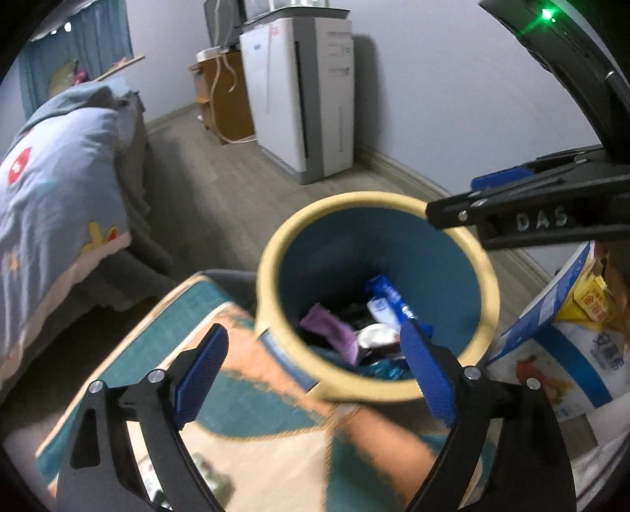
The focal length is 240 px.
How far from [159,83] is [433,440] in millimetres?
3137

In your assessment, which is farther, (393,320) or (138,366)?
(393,320)

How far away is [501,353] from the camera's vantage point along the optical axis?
1.133ft

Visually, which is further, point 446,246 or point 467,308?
point 446,246

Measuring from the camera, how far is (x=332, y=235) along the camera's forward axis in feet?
1.096

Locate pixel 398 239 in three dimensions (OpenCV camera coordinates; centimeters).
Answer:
(12.4, -3.1, 34.8)

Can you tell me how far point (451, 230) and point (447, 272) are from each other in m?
0.060

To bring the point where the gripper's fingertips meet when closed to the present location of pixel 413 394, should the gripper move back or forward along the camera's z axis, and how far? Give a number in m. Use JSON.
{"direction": "forward", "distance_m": 0.026}

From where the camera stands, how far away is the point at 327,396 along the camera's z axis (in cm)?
17.0

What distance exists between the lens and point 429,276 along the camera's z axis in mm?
339

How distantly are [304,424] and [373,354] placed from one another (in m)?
0.196

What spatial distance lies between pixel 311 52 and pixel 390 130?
1.186ft

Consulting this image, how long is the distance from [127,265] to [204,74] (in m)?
1.030

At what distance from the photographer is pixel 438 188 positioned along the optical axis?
2.139ft

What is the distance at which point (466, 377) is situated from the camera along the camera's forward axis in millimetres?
62

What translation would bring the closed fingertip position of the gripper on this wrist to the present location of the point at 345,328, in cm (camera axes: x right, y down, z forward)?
(4.7, 7.2, 23.9)

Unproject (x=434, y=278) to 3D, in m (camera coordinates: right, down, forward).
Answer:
(0.176, 0.027, 0.330)

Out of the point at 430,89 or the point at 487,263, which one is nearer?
the point at 487,263

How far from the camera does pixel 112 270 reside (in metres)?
0.330

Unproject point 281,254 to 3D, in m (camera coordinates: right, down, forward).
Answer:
(-0.037, -0.006, 0.264)

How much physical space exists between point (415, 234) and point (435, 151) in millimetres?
442

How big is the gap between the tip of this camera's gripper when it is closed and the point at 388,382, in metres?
0.091

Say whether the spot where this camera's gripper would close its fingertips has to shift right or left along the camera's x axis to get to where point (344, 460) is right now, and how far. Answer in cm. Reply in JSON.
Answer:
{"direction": "right", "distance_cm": 2.4}

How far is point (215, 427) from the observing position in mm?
171

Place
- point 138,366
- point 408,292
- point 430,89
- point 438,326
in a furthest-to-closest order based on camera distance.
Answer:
1. point 430,89
2. point 408,292
3. point 438,326
4. point 138,366

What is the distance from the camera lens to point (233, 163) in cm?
97.2

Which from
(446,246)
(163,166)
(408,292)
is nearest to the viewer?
(446,246)
